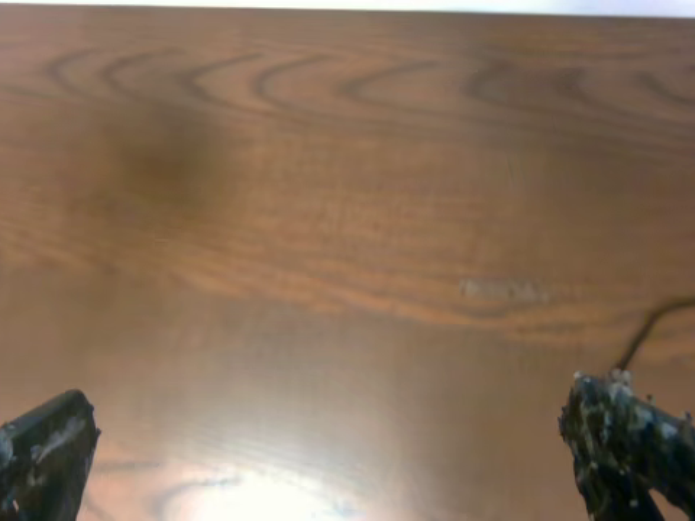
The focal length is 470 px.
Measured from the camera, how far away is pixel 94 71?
1.890ft

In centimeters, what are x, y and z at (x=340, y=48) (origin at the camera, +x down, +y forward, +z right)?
(-24.6, 54.2, -0.8)

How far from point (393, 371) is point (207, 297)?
20.9 centimetres

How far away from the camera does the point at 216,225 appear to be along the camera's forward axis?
514 millimetres

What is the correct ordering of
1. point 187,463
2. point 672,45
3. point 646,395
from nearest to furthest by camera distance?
point 646,395 < point 187,463 < point 672,45

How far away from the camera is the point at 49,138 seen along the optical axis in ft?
1.85

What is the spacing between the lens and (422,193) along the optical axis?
49.6cm

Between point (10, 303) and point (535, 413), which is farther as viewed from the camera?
point (10, 303)

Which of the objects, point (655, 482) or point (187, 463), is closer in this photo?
point (655, 482)

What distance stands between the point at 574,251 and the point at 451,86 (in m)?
0.21

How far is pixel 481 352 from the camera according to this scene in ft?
1.50

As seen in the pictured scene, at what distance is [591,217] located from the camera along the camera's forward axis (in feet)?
1.55

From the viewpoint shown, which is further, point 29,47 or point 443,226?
point 29,47

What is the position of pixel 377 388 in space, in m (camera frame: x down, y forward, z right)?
(0.125, 0.461, 0.028)

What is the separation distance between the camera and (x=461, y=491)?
0.43 metres

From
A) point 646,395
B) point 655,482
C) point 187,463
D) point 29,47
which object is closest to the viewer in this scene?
point 655,482

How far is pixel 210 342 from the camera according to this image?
0.49 m

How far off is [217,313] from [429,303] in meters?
0.22

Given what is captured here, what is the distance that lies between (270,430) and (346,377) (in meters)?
0.09

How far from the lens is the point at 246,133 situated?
53.3 cm

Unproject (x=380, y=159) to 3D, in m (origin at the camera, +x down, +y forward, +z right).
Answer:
(-0.108, 0.509, 0.034)

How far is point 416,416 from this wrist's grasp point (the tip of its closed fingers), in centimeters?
38.1

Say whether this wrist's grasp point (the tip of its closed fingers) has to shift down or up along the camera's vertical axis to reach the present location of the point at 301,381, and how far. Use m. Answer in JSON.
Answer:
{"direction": "down", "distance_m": 0.087}

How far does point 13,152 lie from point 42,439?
0.64m

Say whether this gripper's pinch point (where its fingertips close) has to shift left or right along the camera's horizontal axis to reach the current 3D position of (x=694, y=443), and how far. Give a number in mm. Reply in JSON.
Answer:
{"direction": "right", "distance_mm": 57}

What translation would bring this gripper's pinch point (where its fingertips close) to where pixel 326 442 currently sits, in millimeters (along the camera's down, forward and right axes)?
(142, 361, -14)

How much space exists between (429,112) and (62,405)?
0.49 meters
